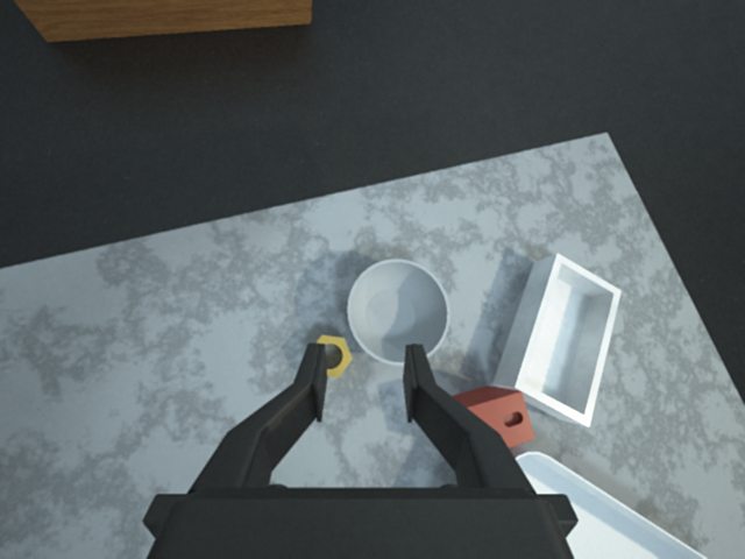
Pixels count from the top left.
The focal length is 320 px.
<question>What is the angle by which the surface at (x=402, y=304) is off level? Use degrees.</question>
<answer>1</answer>
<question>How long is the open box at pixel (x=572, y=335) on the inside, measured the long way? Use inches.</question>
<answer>6</answer>
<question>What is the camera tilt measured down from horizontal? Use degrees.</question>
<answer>72</answer>
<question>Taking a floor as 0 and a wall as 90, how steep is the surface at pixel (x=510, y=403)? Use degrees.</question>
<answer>0</answer>
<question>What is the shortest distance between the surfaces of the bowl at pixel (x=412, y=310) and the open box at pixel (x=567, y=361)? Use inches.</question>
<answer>3</answer>
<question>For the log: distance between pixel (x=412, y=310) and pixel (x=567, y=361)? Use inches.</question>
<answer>8</answer>
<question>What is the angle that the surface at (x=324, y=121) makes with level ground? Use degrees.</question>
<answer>0</answer>
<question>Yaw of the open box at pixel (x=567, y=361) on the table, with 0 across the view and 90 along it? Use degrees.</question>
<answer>64</answer>
